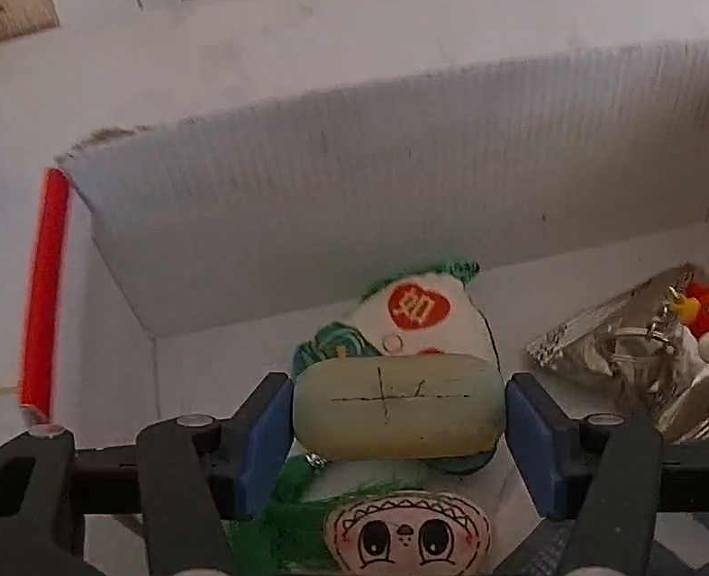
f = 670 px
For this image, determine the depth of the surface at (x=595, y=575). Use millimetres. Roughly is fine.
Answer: 64 millimetres.
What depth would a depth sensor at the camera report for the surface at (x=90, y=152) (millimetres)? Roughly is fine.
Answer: 213 millimetres.
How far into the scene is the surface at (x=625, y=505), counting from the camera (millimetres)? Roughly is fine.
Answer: 77 millimetres.
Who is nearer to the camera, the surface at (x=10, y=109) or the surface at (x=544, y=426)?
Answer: The surface at (x=544, y=426).
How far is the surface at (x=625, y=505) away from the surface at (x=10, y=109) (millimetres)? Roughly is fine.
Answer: 459 millimetres.
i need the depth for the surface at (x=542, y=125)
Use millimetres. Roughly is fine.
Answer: 241 millimetres.
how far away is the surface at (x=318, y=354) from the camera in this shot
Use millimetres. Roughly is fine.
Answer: 246 millimetres.
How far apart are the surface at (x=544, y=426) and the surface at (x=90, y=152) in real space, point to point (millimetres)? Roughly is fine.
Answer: 173 millimetres.
